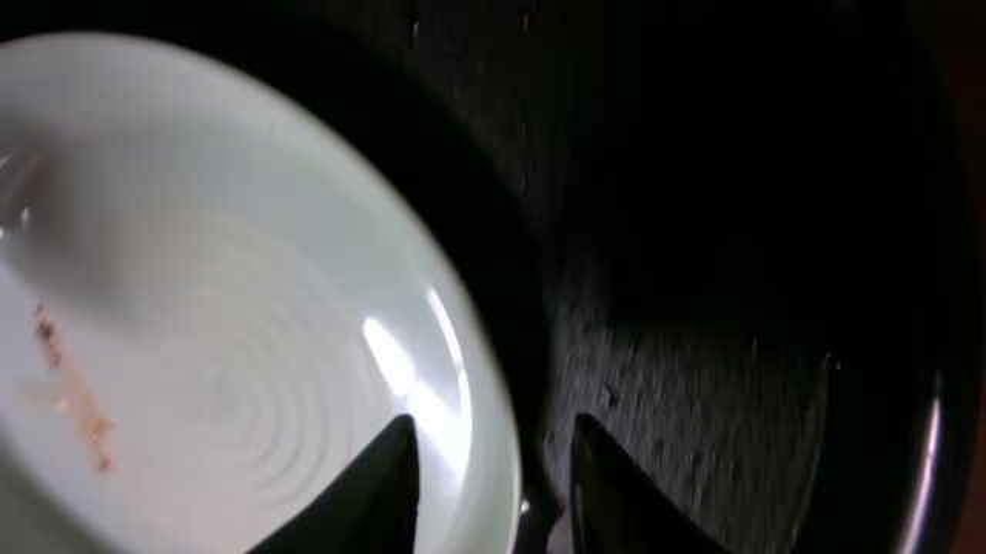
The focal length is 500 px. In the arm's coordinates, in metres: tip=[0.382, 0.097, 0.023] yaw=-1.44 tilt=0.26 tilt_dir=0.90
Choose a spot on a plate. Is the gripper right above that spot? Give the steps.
Plate: at (254, 322)
Going straight down, the gripper lands at: (509, 390)
Offset right in the image ≈ -0.067 m
Offset up in the image ≈ 0.013 m
Image right, in the arm's axes = (cos(yaw), sin(yaw)) = (cos(-1.44), sin(-1.44)) = (0.130, -0.991)
Image up, in the arm's axes = (-sin(yaw), cos(yaw)) = (0.991, 0.130)
Move = offset right · image right + offset up · image up = -0.067 · (0.130, -0.991) + 0.013 · (0.991, 0.130) = (0.004, 0.068) m
New position = tip + move = (0.382, 0.097) + (0.004, 0.068) = (0.386, 0.165) m
Length of the move = √(0.004² + 0.068²) = 0.068 m
Lined up (within 0.02 m)? 0.068 ≥ 0.02, so no
